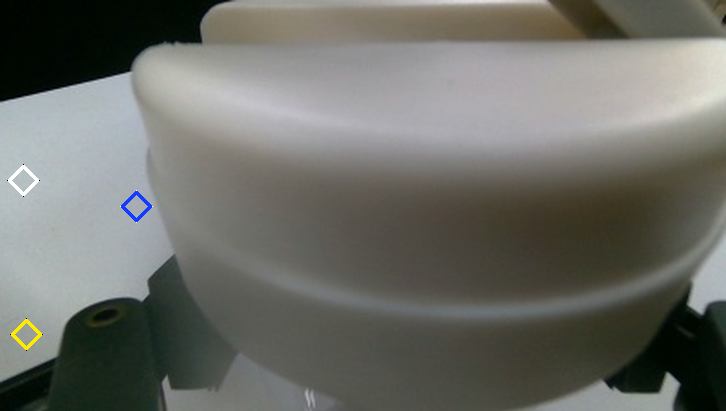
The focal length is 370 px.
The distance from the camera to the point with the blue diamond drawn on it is 0.206 m.
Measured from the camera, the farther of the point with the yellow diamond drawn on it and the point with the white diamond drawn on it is the point with the white diamond drawn on it.
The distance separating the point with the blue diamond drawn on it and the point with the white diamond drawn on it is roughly 0.082 m.
